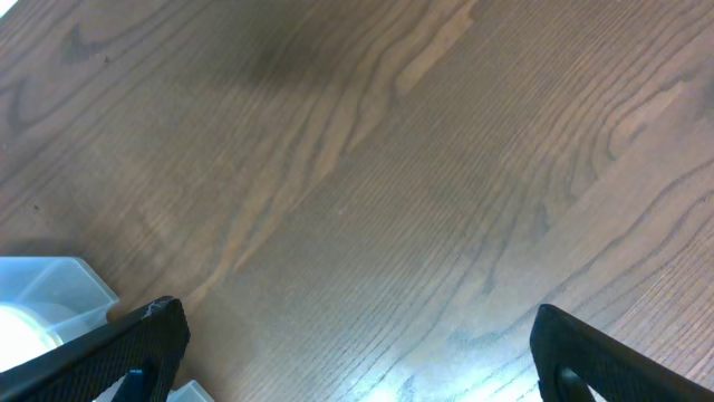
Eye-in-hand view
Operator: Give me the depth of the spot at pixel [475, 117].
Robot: 13.0 in
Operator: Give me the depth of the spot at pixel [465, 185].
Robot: 12.9 in
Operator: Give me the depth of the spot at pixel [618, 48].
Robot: 12.9 in
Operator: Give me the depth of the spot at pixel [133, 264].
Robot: 13.4 in
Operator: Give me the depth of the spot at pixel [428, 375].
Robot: 12.6 in
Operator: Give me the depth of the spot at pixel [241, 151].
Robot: 13.4 in
